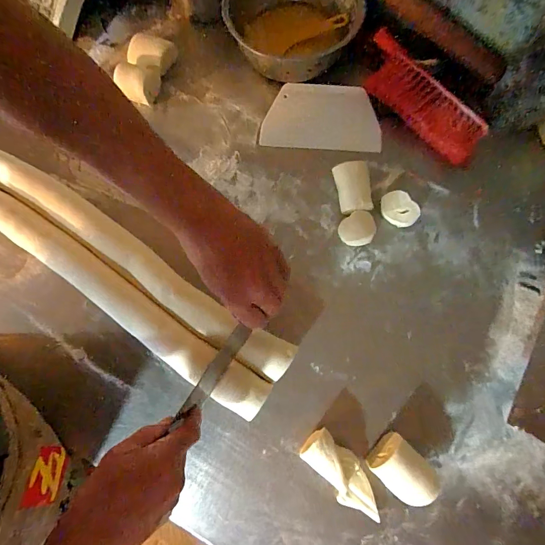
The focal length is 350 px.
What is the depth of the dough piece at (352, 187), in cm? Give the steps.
Edge pixels: (348, 161), (357, 210)
True span ≈ 7.3 cm
Span in the image = √((357 - 348)² + (210 - 161)²) = 50 px
Depth = focal length × true span / span in the image = 350 × 7.3 / 50 = 51.1 cm
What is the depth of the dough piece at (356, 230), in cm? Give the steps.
Edge pixels: (337, 228), (376, 228)
True span ≈ 5.6 cm
Span in the image = 376 - 337 = 39 px
Depth = focal length × true span / span in the image = 350 × 5.6 / 39 = 50.3 cm
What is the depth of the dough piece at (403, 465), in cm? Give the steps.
Edge pixels: (375, 445), (434, 500)
True span ≈ 9.6 cm
Span in the image = √((434 - 375)² + (500 - 445)²) = 81 px
Depth = focal length × true span / span in the image = 350 × 9.6 / 81 = 41.5 cm
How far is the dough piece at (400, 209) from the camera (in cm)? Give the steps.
Edge pixels: (380, 209), (420, 209)
True span ≈ 5.8 cm
Span in the image = 420 - 380 = 40 px
Depth = focal length × true span / span in the image = 350 × 5.8 / 40 = 50.8 cm
